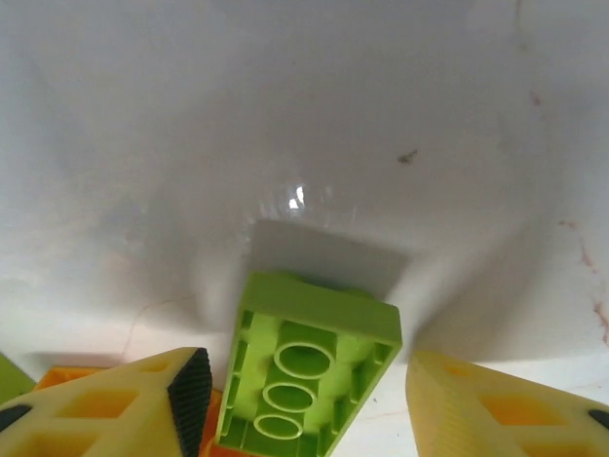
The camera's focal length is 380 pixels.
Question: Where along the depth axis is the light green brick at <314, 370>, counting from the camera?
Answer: 0.079 m

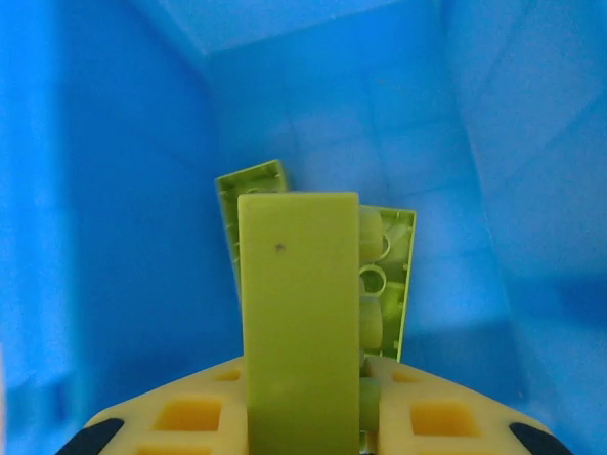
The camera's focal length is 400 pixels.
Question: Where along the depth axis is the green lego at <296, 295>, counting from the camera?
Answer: 0.066 m

